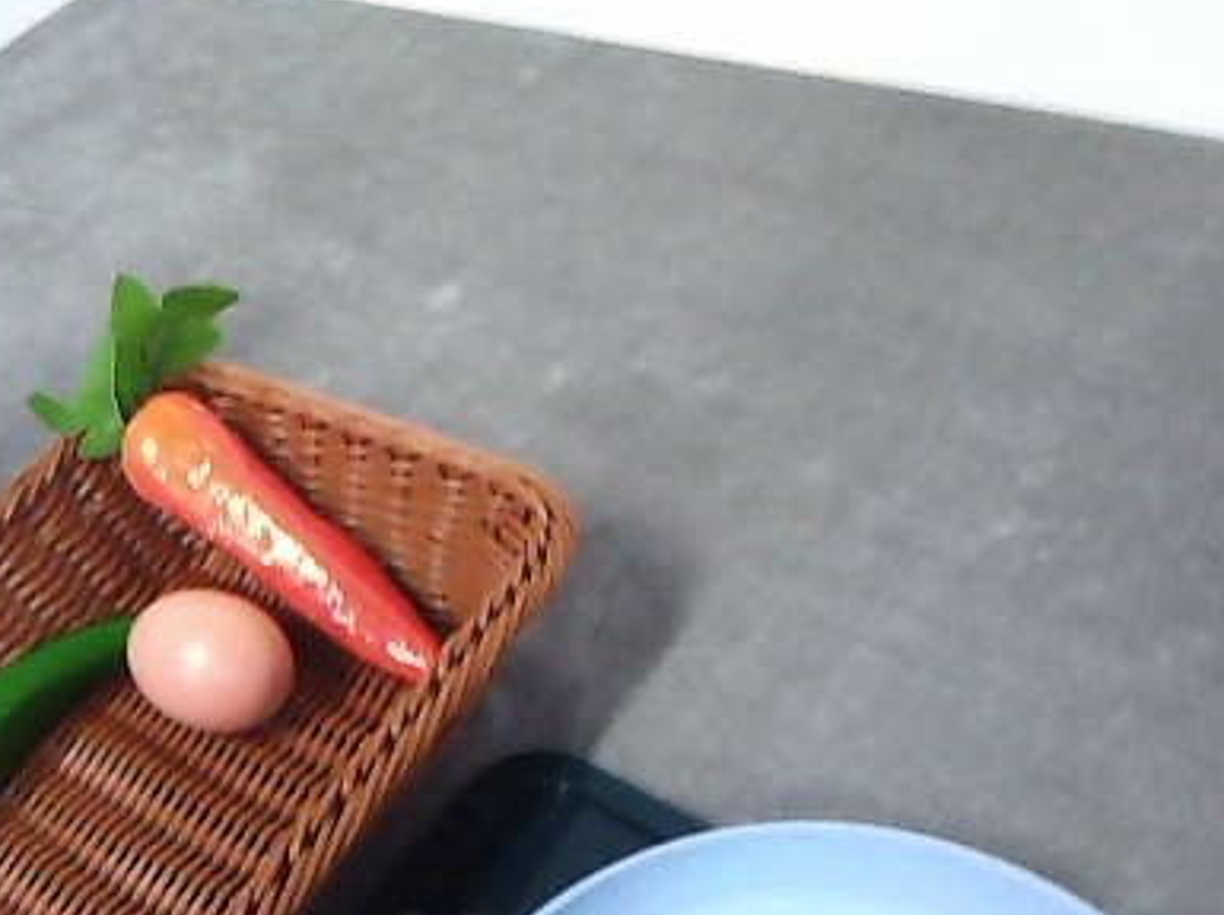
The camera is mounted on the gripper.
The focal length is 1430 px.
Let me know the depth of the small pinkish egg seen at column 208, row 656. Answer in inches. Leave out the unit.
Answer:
17
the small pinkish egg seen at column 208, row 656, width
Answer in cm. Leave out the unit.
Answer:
5
